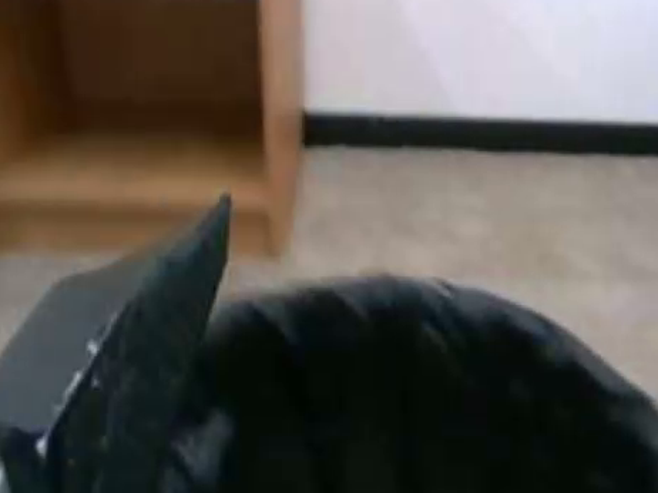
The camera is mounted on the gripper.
- farther target (pixel column 33, row 232, pixel column 101, row 77): Pixel column 101, row 77.
- farther target (pixel column 98, row 144, pixel column 336, row 395): Pixel column 98, row 144.
- straight-line distance pixel column 98, row 144 to pixel column 51, row 150: 64 mm.
- pixel column 51, row 150 z-depth: 1094 mm.
- pixel column 136, row 168 observed depth: 1045 mm.
- range pixel column 101, row 77 to pixel column 336, row 395: 972 mm.
- pixel column 483, row 250 observed depth: 987 mm.
